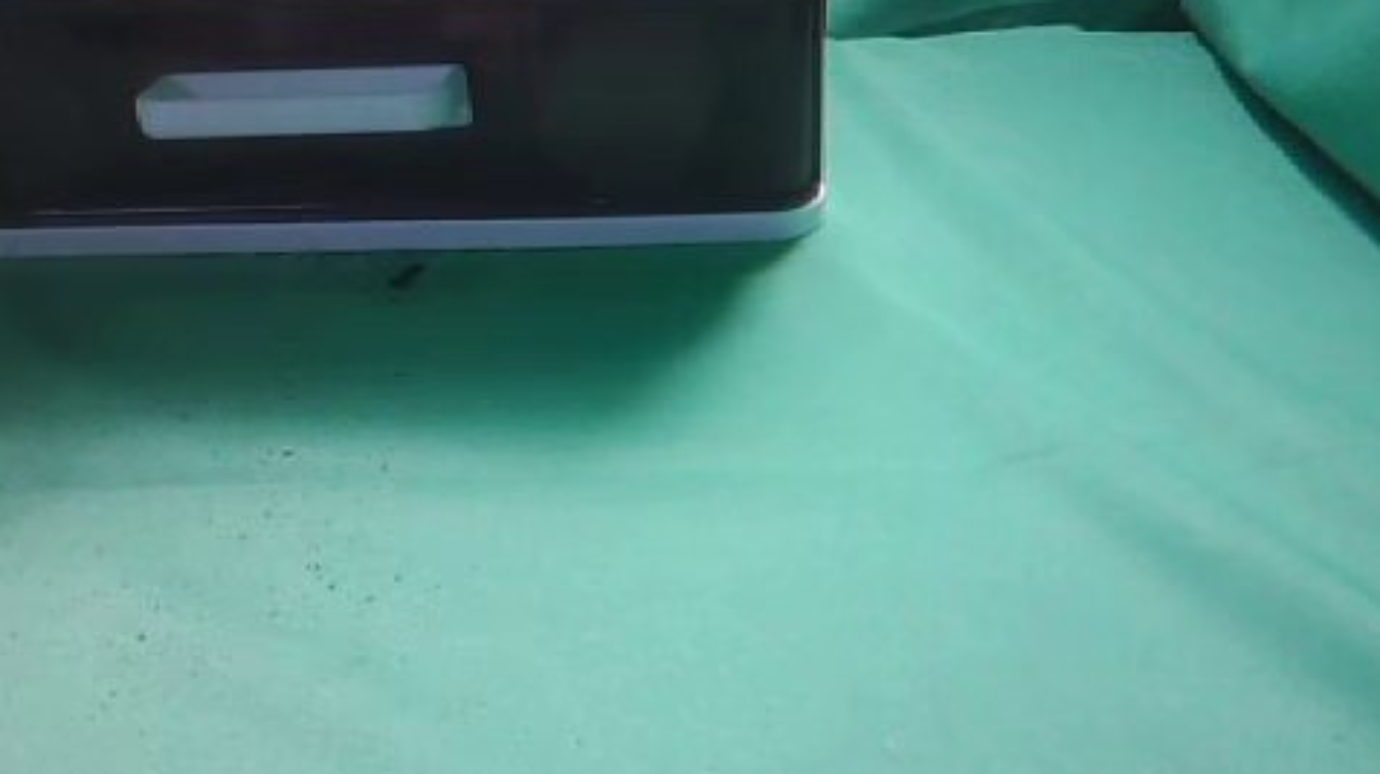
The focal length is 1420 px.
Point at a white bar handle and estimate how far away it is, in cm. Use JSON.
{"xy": [381, 97], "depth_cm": 41.8}
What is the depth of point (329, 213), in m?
0.45
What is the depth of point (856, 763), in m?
0.29
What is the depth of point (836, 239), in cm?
46.6
